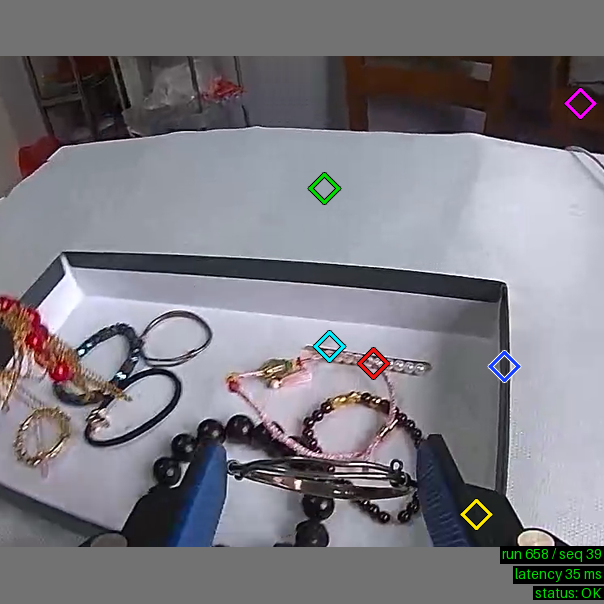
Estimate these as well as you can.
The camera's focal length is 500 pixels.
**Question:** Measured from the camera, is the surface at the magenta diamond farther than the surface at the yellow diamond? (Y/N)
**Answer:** Y.

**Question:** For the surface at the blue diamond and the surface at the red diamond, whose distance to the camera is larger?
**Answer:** The surface at the red diamond.

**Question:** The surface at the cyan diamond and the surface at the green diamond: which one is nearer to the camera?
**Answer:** The surface at the cyan diamond.

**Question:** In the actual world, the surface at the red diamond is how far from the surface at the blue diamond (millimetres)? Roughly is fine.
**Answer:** ~74 millimeters.

